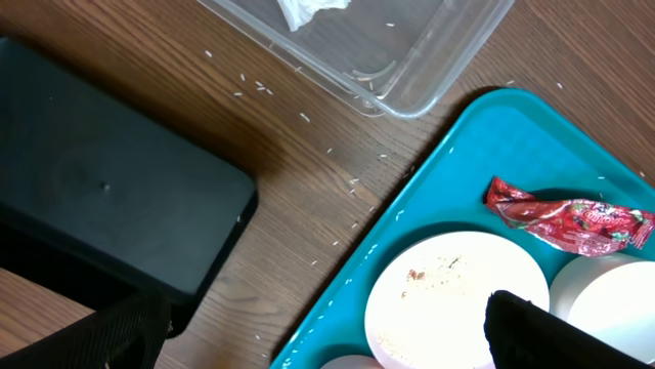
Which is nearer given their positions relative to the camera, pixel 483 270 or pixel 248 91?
pixel 248 91

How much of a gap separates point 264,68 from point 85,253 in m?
0.26

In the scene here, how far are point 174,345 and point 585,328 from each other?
415mm

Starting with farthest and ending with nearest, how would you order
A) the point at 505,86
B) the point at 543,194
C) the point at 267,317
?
the point at 267,317, the point at 543,194, the point at 505,86

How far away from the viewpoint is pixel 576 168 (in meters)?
0.32

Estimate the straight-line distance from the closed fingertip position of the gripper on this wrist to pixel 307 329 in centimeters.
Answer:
28.6

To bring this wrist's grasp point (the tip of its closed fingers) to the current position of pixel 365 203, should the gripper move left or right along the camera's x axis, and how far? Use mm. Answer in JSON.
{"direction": "right", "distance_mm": 37}

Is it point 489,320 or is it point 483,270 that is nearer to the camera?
point 489,320

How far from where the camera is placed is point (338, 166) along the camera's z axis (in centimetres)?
31.5

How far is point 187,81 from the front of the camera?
0.29m

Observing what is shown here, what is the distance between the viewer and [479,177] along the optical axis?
0.32 m

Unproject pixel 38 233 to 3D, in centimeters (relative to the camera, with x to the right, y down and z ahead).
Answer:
(-28.3, 4.7, 32.1)

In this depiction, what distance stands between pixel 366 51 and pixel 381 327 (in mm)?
271

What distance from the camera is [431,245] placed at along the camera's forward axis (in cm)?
32.2

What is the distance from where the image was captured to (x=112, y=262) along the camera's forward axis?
1.087 ft

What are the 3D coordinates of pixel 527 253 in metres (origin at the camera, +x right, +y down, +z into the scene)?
(0.191, 0.066, 0.317)

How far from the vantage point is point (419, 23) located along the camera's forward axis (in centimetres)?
28.1

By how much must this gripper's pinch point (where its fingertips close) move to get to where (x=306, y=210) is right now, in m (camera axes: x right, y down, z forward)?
(-0.021, -0.009, 0.231)

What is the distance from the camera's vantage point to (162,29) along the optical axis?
0.922ft

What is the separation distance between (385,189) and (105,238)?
0.28 m

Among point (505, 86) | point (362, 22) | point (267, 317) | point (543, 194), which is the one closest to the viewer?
point (362, 22)

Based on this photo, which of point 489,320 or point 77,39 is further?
point 77,39

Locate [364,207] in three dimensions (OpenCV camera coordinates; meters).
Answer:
(0.035, 0.022, 0.327)

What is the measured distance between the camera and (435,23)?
0.923ft

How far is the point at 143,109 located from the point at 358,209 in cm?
21.8

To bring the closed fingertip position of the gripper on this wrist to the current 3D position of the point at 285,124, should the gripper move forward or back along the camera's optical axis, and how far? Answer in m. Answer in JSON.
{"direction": "forward", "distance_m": 0.209}

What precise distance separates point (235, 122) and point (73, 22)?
0.16 meters
